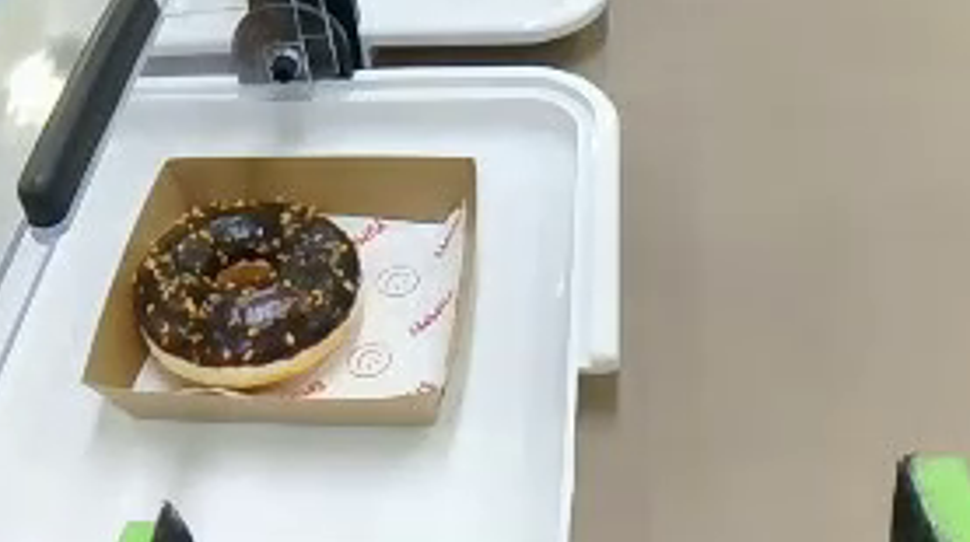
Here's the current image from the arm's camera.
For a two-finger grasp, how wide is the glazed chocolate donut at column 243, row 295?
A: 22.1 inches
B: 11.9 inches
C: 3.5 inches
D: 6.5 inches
C
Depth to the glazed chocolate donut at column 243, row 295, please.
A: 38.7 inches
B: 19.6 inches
B
